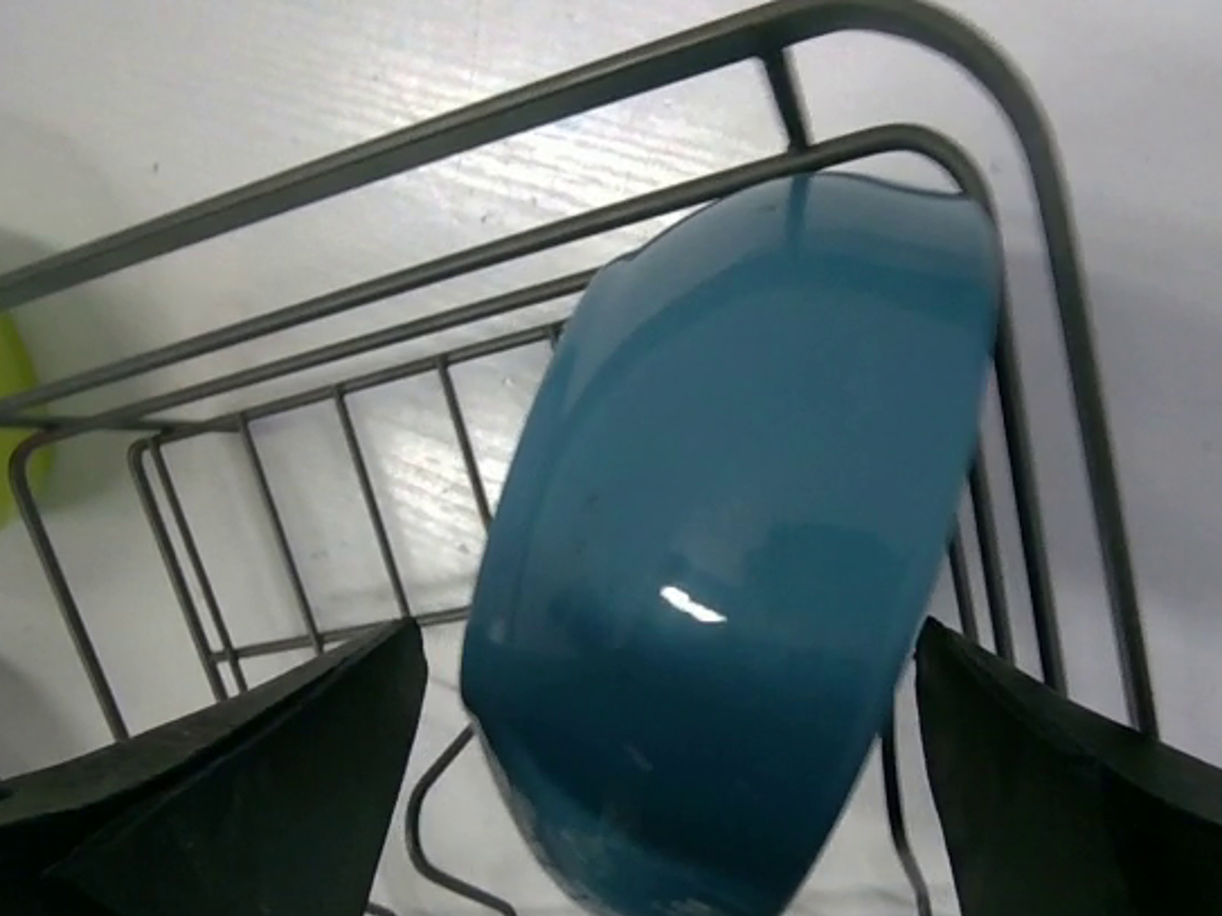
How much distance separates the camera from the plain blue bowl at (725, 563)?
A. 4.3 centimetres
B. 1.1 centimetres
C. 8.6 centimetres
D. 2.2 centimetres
C
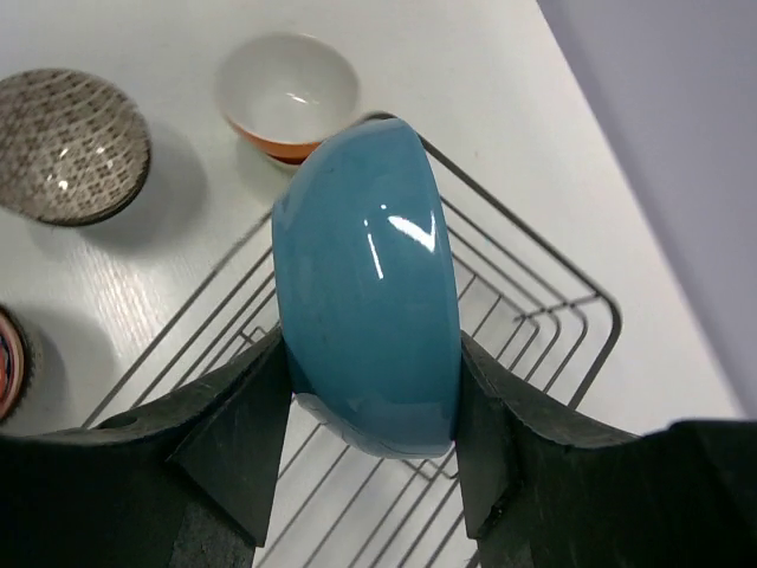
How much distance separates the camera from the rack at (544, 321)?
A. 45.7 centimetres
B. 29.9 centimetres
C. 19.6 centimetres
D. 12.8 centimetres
A
